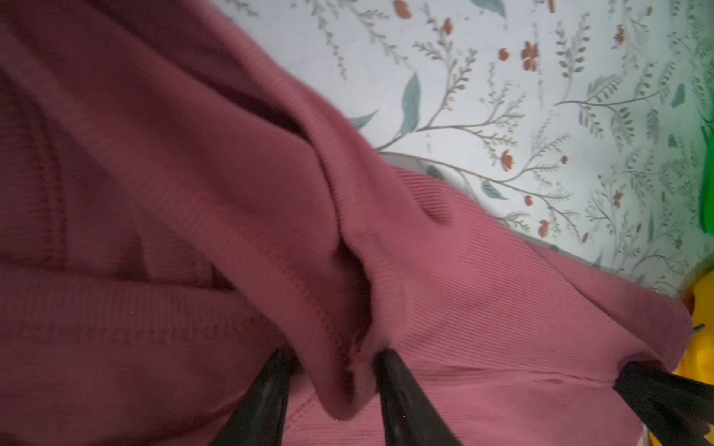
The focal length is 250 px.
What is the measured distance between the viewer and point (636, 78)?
0.182 m

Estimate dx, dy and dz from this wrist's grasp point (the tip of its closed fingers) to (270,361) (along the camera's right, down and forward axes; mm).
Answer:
(-24, -6, -10)

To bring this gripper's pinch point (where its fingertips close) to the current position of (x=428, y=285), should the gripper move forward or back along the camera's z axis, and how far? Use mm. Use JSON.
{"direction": "forward", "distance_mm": 24}

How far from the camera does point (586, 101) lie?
16.4 cm

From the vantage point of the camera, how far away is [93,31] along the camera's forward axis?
70 millimetres

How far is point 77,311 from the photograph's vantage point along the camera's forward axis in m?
0.071

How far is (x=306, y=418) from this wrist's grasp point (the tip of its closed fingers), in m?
0.026

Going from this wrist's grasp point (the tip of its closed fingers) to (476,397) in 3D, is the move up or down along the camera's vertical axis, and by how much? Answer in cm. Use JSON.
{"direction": "down", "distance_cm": 3.9}

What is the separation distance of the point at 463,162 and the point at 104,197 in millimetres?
146

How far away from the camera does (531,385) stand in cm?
15.5

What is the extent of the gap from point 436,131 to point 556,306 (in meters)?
0.141

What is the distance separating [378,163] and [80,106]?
0.311ft

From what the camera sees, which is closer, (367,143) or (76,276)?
(76,276)

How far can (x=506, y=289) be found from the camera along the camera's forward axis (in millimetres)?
147

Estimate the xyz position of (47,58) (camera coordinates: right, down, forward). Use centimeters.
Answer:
(-7.8, -4.1, 6.6)

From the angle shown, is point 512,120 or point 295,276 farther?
point 512,120

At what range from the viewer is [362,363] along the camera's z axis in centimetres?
9.0

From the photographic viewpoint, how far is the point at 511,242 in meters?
0.147

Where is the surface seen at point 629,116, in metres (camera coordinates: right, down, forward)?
(0.213, -0.072, 0.183)

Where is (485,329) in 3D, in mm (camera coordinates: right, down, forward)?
(79, 56, 137)

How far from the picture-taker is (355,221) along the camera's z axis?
0.324 ft

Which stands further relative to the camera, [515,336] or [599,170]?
[599,170]

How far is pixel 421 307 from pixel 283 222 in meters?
0.074

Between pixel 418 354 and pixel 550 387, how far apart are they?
12.1 centimetres

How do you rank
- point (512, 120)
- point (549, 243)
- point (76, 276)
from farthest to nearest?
1. point (549, 243)
2. point (512, 120)
3. point (76, 276)

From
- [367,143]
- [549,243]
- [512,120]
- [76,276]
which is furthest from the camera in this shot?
[549,243]
